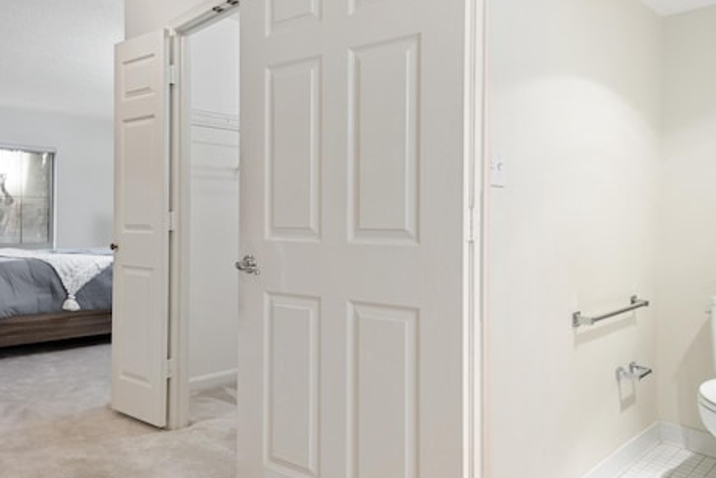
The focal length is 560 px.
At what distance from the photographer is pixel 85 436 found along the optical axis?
2727 millimetres

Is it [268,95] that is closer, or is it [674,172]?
[268,95]

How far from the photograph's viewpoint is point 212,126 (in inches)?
136

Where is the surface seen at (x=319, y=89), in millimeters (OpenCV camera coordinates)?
(-122, -467, 1723)

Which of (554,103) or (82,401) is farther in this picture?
(82,401)

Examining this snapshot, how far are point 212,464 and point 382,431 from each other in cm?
116

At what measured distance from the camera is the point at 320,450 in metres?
1.74

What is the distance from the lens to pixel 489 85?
1.53 m

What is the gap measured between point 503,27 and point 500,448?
1.30m

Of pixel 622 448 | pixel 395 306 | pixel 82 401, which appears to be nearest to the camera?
pixel 395 306

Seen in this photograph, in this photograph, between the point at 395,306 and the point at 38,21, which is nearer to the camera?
the point at 395,306

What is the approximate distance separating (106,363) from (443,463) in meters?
3.37

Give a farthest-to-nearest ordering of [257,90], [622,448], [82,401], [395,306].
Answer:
[82,401]
[622,448]
[257,90]
[395,306]

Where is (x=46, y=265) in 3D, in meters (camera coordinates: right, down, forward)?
(-2.47, 0.21, 4.36)

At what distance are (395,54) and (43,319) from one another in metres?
3.88

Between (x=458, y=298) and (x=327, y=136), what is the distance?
2.07 ft

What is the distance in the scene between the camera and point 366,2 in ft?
5.28

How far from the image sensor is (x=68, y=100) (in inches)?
241

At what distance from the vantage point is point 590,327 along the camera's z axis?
2274 mm

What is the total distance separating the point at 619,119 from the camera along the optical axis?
97.7 inches

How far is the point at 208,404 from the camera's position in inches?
127

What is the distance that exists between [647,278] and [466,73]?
183 centimetres

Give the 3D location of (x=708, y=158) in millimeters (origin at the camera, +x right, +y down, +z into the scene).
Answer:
(1664, -385, 2708)
